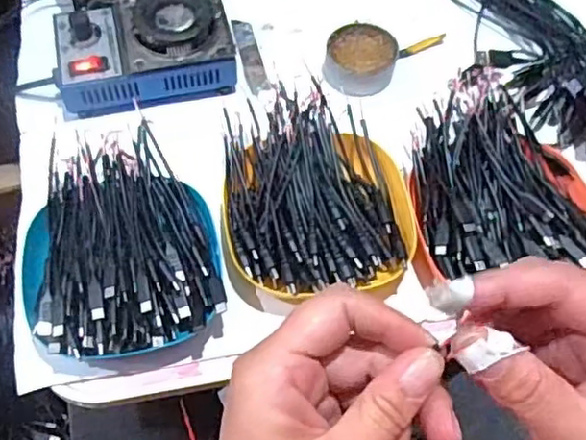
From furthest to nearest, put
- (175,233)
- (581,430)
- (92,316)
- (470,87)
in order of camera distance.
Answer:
1. (470,87)
2. (175,233)
3. (92,316)
4. (581,430)

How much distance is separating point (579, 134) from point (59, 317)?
43.5cm

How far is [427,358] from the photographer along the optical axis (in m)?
0.239

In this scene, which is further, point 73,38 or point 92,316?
point 73,38

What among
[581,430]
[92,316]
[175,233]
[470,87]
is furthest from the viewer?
[470,87]

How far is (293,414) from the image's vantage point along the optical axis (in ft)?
0.736

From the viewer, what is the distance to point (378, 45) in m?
0.581

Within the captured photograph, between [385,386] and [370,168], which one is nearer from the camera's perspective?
[385,386]

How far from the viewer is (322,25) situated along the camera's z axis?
24.42 inches

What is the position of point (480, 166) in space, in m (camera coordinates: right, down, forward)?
(0.141, -0.040, 0.487)

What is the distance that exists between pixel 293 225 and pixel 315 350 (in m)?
0.236

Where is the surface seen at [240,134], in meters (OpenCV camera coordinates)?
(-0.042, -0.067, 0.502)

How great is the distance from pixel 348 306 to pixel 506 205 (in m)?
0.277

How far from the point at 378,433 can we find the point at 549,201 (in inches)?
12.27

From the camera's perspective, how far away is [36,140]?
53.6 centimetres

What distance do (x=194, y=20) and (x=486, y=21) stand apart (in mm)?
281

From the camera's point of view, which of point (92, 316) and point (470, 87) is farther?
point (470, 87)

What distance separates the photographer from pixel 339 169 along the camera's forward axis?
490 mm

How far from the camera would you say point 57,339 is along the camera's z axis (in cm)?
40.4

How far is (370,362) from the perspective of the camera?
25.1 centimetres

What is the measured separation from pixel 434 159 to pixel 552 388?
282mm

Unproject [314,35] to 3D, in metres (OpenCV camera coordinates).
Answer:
(0.020, -0.176, 0.613)

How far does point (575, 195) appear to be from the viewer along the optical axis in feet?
1.625
